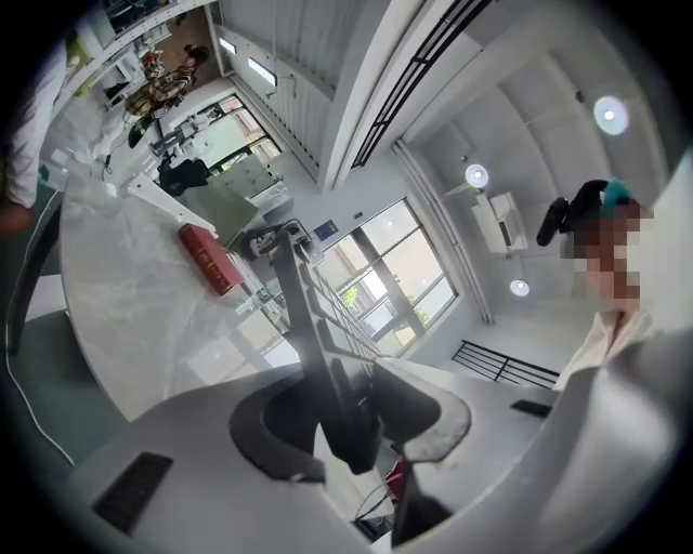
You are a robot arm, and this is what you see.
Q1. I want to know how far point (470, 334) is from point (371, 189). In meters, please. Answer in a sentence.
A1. It's about 3.90 m.

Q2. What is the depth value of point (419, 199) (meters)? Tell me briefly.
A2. 2.91 m, roughly.

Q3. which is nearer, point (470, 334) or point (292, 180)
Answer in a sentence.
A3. Point (292, 180) is the nearer one.

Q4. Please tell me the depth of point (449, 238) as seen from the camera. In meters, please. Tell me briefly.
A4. 2.80 m or so.

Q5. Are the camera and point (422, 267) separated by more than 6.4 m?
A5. no

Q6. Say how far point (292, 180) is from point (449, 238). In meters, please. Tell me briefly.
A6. Roughly 3.17 m in a straight line.

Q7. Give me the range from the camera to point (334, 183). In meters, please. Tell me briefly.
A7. About 2.88 m from the camera.

